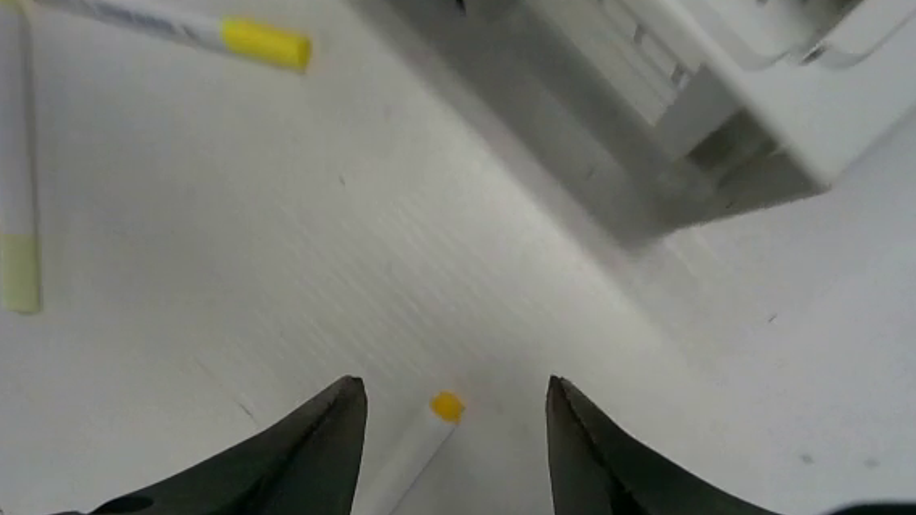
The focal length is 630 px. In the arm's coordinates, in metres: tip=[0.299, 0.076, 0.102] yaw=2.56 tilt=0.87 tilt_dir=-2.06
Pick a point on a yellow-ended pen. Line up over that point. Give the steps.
Yellow-ended pen: pixel (245, 37)
Where the gripper would land: (488, 360)
Error right in the picture ≈ -0.090 m
Error up in the picture ≈ 0.118 m
Picture right, in the arm's axes = (cos(yaw), sin(yaw)) = (cos(2.56), sin(2.56)) = (-0.836, 0.549)
Picture up, in the arm's axes = (-sin(yaw), cos(yaw)) = (-0.549, -0.836)
Move = error right × picture right + error up × picture up = -0.090 × (-0.836, 0.549) + 0.118 × (-0.549, -0.836) = (0.010, -0.148) m
Goal = tip + move = (0.299, 0.076) + (0.010, -0.148) = (0.309, -0.072) m
Length of the move = √(0.010² + (-0.148)²) = 0.148 m
Lined up before the move (within 0.02 m)? 0.148 ≥ 0.02, so no
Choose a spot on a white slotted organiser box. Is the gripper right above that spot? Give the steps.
White slotted organiser box: pixel (865, 21)
Where the gripper would land: (488, 360)
Error right in the picture ≈ 0.069 m
Error up in the picture ≈ 0.063 m
Picture right, in the arm's axes = (cos(yaw), sin(yaw)) = (cos(2.56), sin(2.56)) = (-0.836, 0.549)
Picture up, in the arm's axes = (-sin(yaw), cos(yaw)) = (-0.549, -0.836)
Move = error right × picture right + error up × picture up = 0.069 × (-0.836, 0.549) + 0.063 × (-0.549, -0.836) = (-0.092, -0.015) m
Goal = tip + move = (0.299, 0.076) + (-0.092, -0.015) = (0.207, 0.061) m
Length of the move = √((-0.092)² + (-0.015)²) = 0.093 m
Lined up (within 0.02 m)? 0.093 ≥ 0.02, so no
